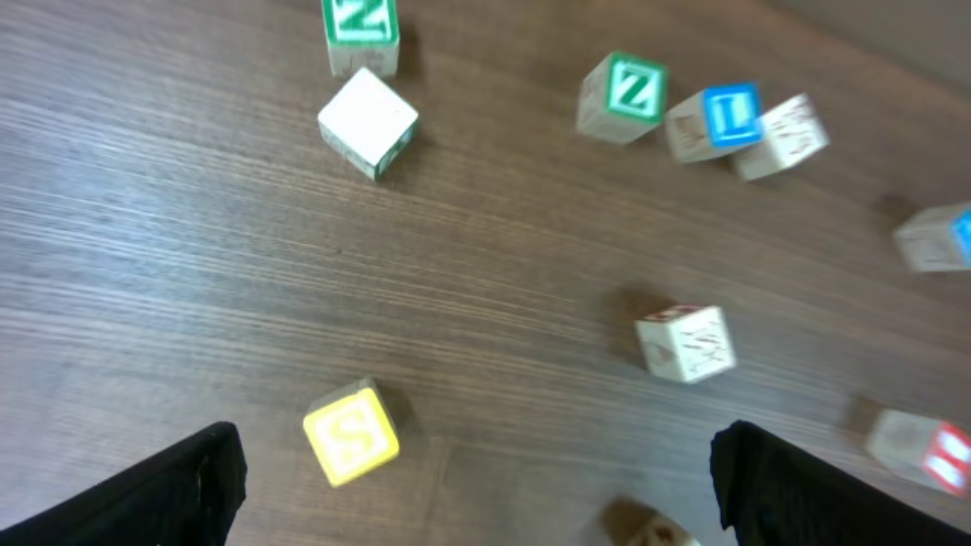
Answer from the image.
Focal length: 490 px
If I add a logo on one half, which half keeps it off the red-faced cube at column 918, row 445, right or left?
left
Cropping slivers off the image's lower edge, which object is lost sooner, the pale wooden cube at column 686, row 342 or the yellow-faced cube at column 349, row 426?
the yellow-faced cube
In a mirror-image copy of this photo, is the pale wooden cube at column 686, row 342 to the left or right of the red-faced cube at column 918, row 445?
right
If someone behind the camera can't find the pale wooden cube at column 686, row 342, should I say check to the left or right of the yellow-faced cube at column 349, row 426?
right
